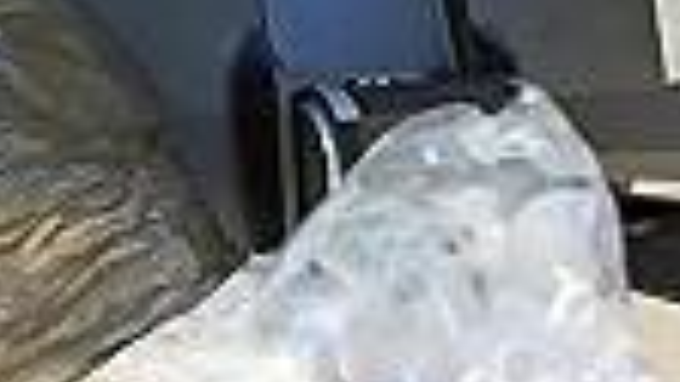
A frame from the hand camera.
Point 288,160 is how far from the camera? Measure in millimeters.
387 millimeters

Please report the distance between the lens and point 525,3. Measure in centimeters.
52.5 centimeters

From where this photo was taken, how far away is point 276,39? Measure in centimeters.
44.8 centimeters

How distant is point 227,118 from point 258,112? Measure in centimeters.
2.4 centimeters

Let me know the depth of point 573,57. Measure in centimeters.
55.2 centimeters

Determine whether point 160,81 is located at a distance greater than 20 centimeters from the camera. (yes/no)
Yes

